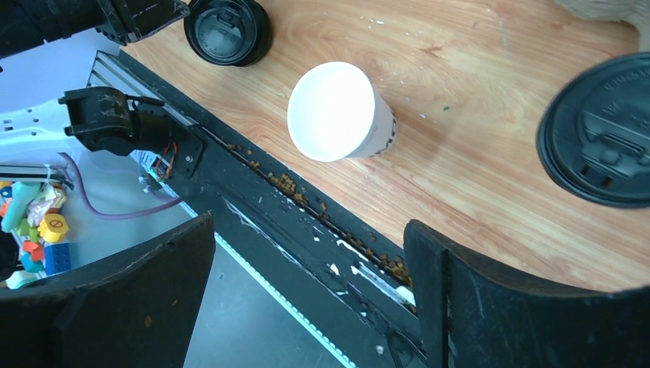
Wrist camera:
the black lid located at (594, 126) left-right relation to gripper - Right.
the white cup located at (342, 120) offset from the fingertips along pointing direction - 143 millimeters.
gripper advance to level with the black lid located at (594, 126) - 67 millimeters.
lateral correction for the white cup located at (342, 120) - Right.
